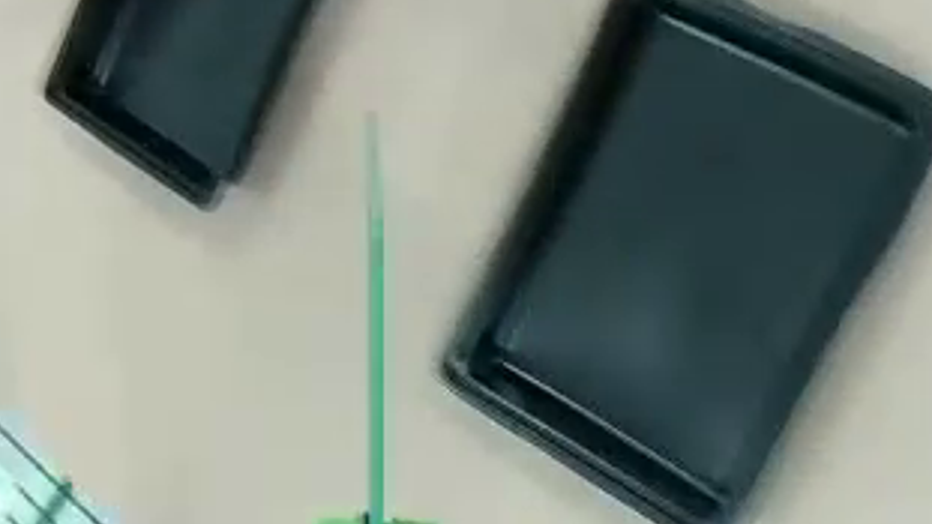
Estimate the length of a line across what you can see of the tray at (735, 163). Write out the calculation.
Physical span ≈ 13.0 cm
Edge pixels: (534, 183), (834, 325)
Span in pixels = √((834 - 534)² + (325 - 183)²) = 332 px
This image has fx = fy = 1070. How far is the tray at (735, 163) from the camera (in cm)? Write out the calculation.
Depth = focal length × physical span / span in pixels = 1070 × 13.0 / 332 = 41.9 cm
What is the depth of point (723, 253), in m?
0.408
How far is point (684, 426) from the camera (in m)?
0.416
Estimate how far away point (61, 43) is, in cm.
54.9
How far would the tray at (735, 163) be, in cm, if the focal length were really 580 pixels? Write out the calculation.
Depth = focal length × physical span / span in pixels = 580 × 13.0 / 332 = 22.7 cm
